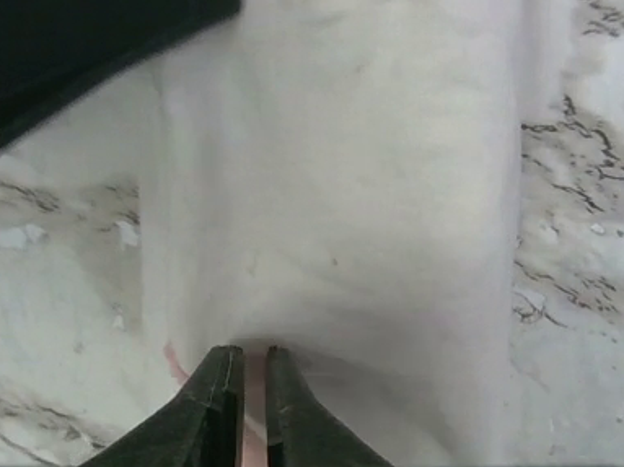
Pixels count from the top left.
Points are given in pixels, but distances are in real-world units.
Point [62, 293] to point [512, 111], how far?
13.3 cm

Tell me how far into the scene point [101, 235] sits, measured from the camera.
17.3 cm

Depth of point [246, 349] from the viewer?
15.7 cm

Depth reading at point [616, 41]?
12.2 cm

